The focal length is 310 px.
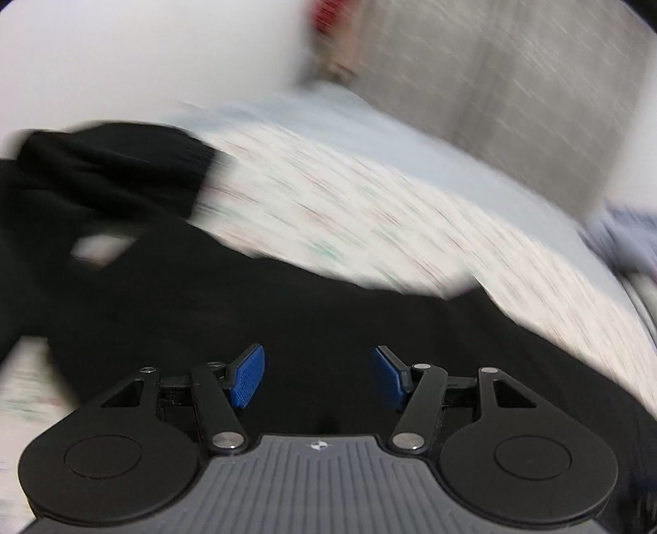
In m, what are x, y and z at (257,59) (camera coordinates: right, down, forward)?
(-0.361, -1.312, 1.455)

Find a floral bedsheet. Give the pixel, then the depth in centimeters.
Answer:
(349, 197), 43.2 centimeters

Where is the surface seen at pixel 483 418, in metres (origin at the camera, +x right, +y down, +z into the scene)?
(0.041, 0.034, 0.063)

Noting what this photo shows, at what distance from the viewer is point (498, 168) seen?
187.5 centimetres

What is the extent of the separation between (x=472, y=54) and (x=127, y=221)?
2.333 metres

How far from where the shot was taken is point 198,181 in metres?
0.266

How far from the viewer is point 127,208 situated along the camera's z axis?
22.0cm

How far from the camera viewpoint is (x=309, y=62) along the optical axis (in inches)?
76.52

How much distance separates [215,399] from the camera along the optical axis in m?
0.078

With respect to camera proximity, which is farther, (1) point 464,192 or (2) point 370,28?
(2) point 370,28

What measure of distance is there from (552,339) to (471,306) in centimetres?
15.9

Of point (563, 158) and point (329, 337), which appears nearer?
point (329, 337)

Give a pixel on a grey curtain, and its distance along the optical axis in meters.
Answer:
(513, 82), 1.488 meters

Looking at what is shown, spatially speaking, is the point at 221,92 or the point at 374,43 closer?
the point at 221,92

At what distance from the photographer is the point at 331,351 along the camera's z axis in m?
0.219

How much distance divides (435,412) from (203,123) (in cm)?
57.8

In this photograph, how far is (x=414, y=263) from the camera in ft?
1.145

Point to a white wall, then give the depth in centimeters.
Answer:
(144, 58), 81.4 centimeters

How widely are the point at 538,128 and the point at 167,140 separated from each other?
2385 mm

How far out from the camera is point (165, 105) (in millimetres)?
1061
